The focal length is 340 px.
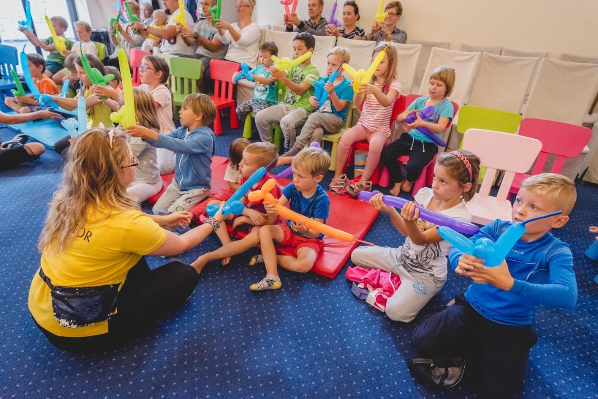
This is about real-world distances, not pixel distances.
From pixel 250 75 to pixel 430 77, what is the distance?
1.74 metres

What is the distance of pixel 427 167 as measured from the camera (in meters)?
2.94

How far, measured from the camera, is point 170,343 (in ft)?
5.10

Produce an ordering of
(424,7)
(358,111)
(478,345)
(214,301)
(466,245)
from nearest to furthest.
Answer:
(466,245), (478,345), (214,301), (358,111), (424,7)

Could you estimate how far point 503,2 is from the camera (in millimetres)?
4023

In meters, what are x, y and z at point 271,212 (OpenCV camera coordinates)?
(-0.15, 0.07, 1.88)

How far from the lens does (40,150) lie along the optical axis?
3.12 m

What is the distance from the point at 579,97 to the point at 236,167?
11.6 feet

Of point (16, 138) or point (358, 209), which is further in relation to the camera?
point (16, 138)

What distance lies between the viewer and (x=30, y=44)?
6.05 metres

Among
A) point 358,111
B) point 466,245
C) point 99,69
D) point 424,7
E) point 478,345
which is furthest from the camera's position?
point 424,7

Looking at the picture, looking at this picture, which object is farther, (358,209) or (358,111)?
(358,111)

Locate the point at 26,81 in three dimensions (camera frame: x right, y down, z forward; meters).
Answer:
(-2.64, -1.15, 3.30)

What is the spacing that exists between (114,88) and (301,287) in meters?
2.55

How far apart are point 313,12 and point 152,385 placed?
4679 millimetres

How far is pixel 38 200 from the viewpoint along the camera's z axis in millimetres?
2555

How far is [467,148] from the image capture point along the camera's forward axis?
7.80 ft

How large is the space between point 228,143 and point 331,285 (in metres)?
2.45

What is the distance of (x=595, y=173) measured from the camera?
3.40m

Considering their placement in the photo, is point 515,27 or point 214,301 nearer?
point 214,301

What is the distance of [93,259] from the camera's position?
1271 millimetres

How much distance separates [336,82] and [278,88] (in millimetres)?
794

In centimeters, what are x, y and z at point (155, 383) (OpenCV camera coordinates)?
(-59, 75, 138)
